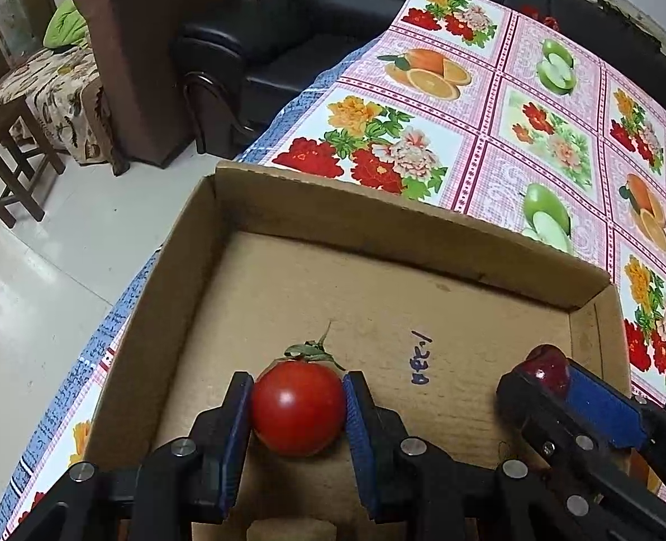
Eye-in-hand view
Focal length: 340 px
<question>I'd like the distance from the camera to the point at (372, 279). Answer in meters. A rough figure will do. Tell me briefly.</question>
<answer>Somewhere near 0.15 meters.</answer>
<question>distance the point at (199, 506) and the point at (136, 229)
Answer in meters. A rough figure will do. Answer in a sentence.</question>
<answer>It's about 1.24 meters.</answer>
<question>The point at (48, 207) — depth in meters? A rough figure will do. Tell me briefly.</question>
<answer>1.12 meters or so.</answer>
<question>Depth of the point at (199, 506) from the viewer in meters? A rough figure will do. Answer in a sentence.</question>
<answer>I'd say 0.06 meters.</answer>
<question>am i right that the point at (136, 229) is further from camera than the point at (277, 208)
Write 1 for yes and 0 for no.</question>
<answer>1</answer>
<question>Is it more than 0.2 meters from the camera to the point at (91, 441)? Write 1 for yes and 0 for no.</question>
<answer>0</answer>
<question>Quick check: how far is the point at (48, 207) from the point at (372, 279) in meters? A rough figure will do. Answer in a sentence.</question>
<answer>They're about 1.62 meters apart.</answer>
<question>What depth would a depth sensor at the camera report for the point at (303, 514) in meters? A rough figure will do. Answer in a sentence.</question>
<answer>I'd estimate 0.10 meters.</answer>
